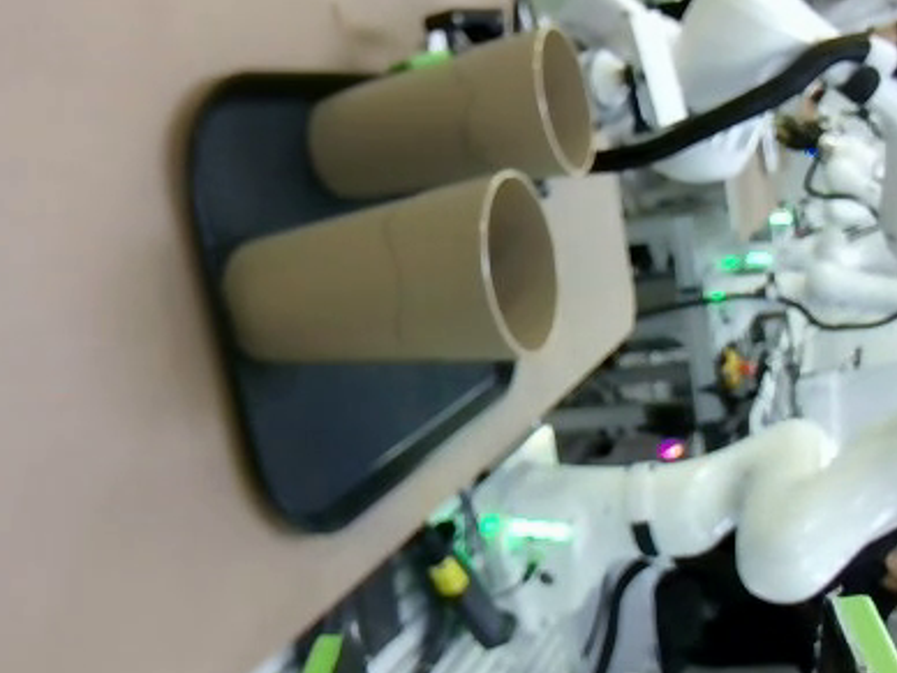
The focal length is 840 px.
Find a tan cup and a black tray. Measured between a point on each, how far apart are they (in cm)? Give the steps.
Tan cup: at (505, 107), depth ≈ 43.8 cm
Black tray: at (334, 431), depth ≈ 49.5 cm
Gap across the image ≈ 20.7 cm
Depth gap = 49.5 − 43.8 = 5.7 cm
Total distance = √(gap across the image² + depth gap²) = √(20.7² + 5.7²) = 21.5 cm
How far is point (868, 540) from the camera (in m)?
0.819
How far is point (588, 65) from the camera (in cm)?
57.9
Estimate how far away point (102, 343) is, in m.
0.346
